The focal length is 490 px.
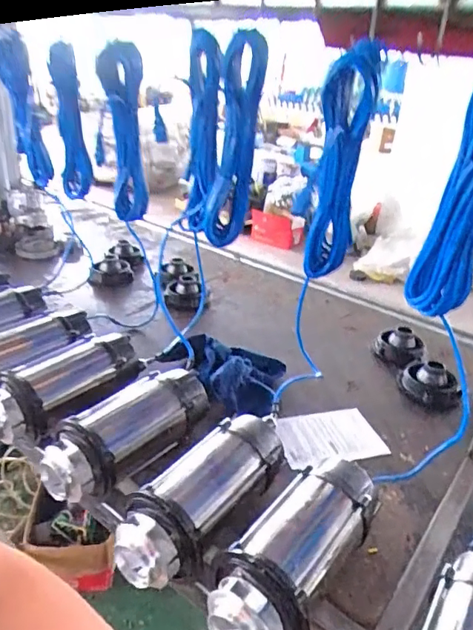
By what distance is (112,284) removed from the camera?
1579 millimetres

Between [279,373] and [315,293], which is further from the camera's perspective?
[315,293]

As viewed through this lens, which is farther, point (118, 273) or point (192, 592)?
point (118, 273)

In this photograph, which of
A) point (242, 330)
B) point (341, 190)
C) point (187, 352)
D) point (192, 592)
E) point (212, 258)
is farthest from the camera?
point (212, 258)

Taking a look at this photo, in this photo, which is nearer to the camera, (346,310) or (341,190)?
(341,190)

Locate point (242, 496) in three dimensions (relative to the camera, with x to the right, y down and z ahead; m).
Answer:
(0.010, 0.284, 0.760)

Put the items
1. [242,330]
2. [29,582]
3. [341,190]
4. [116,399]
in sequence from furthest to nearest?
[242,330] → [116,399] → [341,190] → [29,582]

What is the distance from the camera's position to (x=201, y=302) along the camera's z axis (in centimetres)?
144.1

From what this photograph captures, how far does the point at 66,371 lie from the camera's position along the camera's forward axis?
971 millimetres

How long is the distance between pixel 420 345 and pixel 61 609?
111.2 cm

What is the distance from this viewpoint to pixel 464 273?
2.355 ft

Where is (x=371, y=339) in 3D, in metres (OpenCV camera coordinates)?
(0.375, 0.069, 1.348)

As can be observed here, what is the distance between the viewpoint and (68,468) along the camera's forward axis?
2.450 feet

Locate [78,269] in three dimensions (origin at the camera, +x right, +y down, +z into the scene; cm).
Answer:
(-54.9, -15.9, 169.5)

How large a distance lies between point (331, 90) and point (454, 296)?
35.4cm

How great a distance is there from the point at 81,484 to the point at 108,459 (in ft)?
0.176

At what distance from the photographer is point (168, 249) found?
1.914 m

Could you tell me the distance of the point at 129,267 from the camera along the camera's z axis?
164.1cm

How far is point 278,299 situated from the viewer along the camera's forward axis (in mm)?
1480

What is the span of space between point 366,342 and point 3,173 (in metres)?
1.620

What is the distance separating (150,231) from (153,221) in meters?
0.064

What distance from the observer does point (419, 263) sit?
737 mm

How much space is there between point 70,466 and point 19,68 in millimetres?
1019
